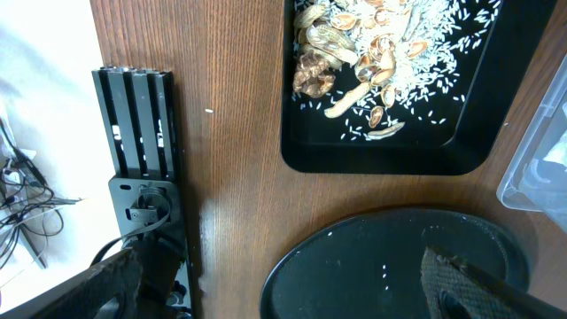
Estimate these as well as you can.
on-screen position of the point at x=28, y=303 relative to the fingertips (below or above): Below
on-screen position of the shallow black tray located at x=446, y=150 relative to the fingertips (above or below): Above
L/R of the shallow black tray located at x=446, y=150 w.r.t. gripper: Right
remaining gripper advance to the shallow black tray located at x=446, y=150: 19.6 centimeters
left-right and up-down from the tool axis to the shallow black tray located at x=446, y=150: Right: 16.5 centimeters, down: 4.6 centimeters
